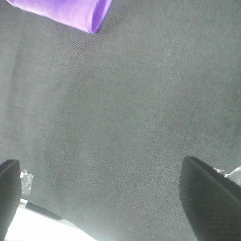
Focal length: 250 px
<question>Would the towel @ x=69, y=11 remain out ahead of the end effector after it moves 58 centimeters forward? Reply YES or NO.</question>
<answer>NO</answer>
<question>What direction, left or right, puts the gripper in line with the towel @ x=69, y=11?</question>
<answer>left</answer>
